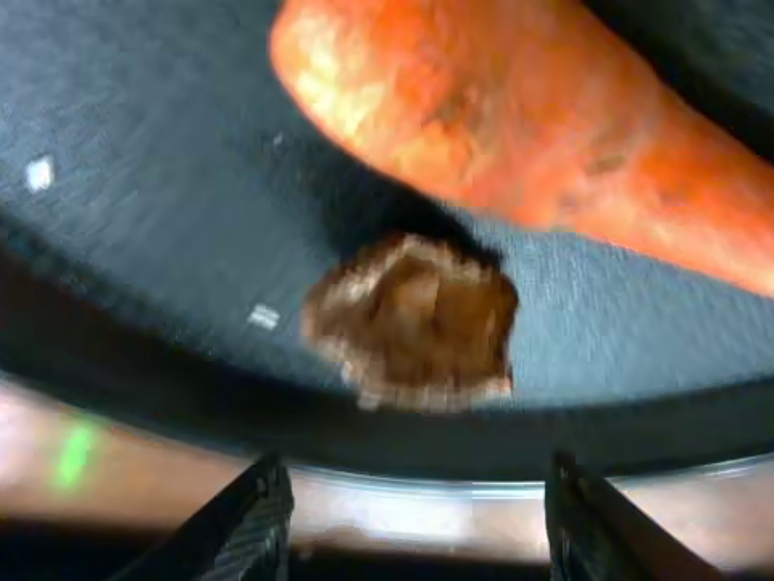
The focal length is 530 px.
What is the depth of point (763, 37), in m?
0.090
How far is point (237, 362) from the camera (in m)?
0.137
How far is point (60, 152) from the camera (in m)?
0.094
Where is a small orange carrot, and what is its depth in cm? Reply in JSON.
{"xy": [491, 97], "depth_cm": 6.7}
